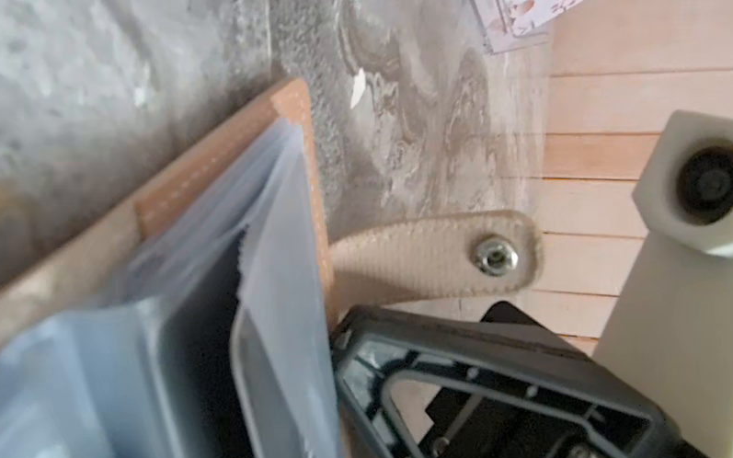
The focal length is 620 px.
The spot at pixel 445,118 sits 26.6 centimeters from the camera.
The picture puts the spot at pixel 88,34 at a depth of 7.6 centimeters.
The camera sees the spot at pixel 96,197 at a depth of 7.8 centimeters.
